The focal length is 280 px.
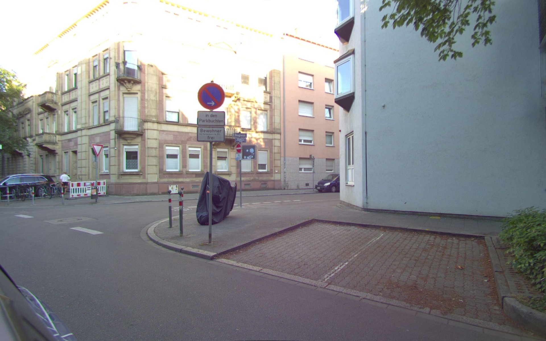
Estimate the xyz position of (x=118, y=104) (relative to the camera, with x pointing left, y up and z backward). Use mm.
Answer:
(10515, 4408, -19880)

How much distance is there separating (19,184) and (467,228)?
76.5 feet

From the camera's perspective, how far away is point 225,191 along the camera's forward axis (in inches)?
346

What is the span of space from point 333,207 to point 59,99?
1055 inches

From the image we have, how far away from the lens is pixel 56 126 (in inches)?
1007

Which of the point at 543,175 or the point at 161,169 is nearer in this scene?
the point at 543,175

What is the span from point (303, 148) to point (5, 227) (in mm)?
22512

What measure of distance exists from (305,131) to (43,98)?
964 inches

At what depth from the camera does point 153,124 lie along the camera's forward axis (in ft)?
66.1

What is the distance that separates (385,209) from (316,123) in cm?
1988

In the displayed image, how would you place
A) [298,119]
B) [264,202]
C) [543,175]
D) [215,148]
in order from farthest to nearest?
[298,119] → [215,148] → [264,202] → [543,175]

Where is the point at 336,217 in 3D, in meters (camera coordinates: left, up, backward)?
(-2.07, -1.44, -8.71)

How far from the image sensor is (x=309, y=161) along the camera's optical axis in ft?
92.4

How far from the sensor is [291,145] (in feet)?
87.8

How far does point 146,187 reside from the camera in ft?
65.0

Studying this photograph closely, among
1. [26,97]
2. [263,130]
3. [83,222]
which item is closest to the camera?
[83,222]

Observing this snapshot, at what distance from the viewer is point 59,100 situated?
84.2 feet

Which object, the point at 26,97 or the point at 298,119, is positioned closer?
the point at 298,119

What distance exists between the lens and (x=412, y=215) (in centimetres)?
904

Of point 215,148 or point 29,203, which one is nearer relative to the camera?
point 29,203

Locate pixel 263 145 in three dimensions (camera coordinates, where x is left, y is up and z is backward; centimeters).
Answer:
(47, 205, -2525)

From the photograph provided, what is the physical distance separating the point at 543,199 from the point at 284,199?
12.4 meters

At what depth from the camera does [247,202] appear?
16349 mm
